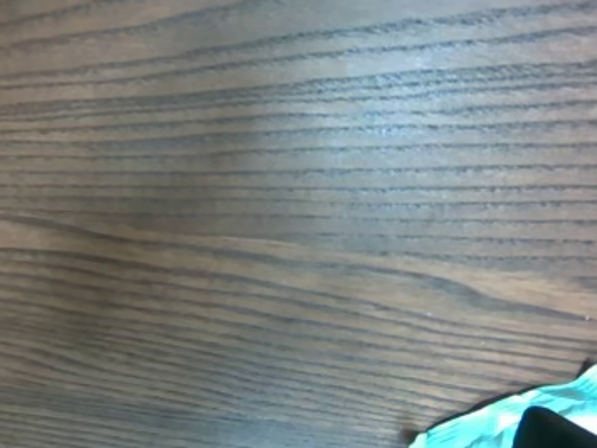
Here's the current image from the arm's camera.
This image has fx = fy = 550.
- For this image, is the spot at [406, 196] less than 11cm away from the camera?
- No.
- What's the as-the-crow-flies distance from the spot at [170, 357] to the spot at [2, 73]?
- 0.129m.
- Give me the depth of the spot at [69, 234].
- 0.205m.
